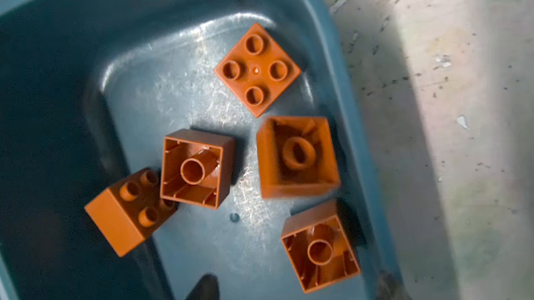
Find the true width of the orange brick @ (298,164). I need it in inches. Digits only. 1.4
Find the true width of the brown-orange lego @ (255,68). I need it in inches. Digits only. 1.2
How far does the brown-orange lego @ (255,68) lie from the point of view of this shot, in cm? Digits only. 14.8
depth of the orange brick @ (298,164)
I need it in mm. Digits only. 136
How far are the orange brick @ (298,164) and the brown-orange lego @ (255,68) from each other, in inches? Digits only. 1.9
